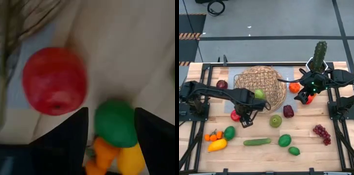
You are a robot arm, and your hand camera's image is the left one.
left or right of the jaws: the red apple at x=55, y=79 left
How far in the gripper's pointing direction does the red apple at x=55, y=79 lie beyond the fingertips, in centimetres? 6.0 cm
